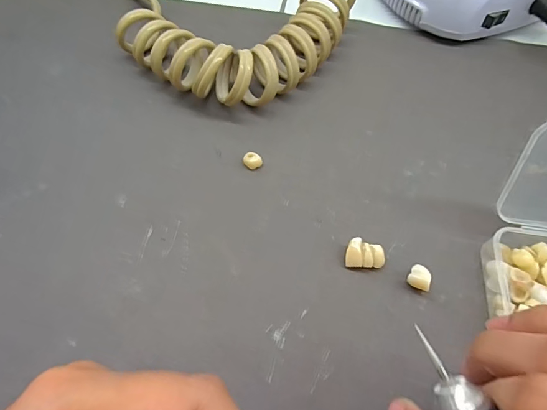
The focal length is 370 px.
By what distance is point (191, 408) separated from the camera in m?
0.105

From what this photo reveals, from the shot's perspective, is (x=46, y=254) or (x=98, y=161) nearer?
(x=46, y=254)

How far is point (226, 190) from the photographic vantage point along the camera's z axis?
215mm

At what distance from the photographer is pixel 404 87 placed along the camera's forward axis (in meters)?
0.251

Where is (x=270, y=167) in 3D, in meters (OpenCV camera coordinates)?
(-0.002, -0.022, 0.221)

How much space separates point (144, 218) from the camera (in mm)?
202

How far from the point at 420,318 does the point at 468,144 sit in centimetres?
11.4

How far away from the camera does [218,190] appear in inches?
8.45

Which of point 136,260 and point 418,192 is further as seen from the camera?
point 418,192

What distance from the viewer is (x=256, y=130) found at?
0.232 m

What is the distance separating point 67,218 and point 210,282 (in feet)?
0.289

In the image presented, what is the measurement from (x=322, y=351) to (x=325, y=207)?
0.240 ft

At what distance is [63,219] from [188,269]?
0.251 feet

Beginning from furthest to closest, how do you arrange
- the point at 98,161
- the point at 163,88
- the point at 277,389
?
the point at 163,88
the point at 98,161
the point at 277,389

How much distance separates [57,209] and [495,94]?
0.285m

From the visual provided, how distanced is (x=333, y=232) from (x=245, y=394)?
88mm

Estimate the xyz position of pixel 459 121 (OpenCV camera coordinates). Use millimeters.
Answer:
(119, -54, 243)

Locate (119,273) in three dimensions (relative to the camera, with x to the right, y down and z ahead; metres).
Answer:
(-0.079, 0.035, 0.189)

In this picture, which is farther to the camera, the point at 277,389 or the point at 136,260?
the point at 136,260

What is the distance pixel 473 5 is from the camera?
0.251 meters

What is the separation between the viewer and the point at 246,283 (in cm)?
19.2

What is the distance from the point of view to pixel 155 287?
187 mm

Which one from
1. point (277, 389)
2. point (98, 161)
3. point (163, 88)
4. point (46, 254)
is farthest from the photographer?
point (163, 88)
